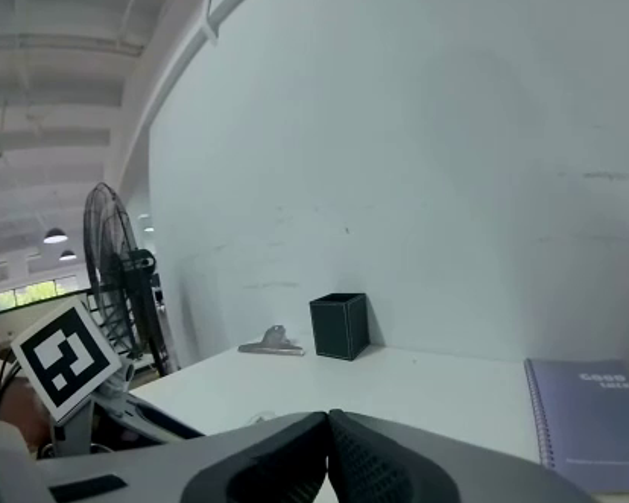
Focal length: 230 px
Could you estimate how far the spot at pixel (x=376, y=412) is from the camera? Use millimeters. 260 millimeters.
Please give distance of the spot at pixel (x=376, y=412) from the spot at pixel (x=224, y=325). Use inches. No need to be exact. 33 inches.
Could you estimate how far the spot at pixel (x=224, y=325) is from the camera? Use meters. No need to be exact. 0.93 meters.
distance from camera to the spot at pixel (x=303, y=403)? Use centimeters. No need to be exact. 30 centimeters.
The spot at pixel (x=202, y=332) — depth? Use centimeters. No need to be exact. 110 centimeters.
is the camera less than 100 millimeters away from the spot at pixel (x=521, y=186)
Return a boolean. False
